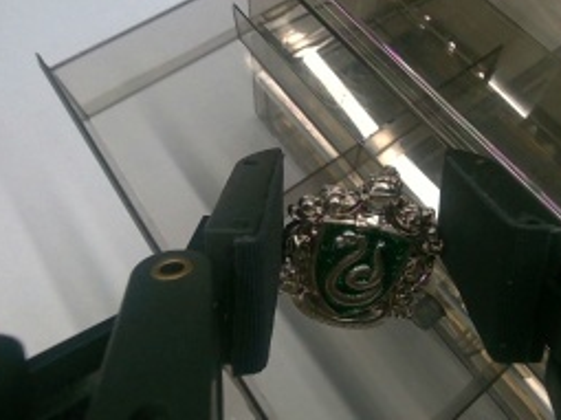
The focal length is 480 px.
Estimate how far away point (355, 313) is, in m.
0.093
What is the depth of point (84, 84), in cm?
15.3
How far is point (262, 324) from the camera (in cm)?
7.1
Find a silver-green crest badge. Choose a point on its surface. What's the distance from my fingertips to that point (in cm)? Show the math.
Where the fingertips would meet: pixel (349, 183), depth ≈ 11.2 cm
Silver-green crest badge: pixel (361, 247), depth ≈ 8.9 cm
Ahead = object depth − fingertip depth = 8.9 − 11.2 = -2.3 cm
Right of the fingertips ≈ 0.0 cm
Down from the fingertips ≈ 1.0 cm
Total distance = √(ahead² + right² + down²) = √((-2.3)² + 0.0² + 1.0²) = 2.5 cm
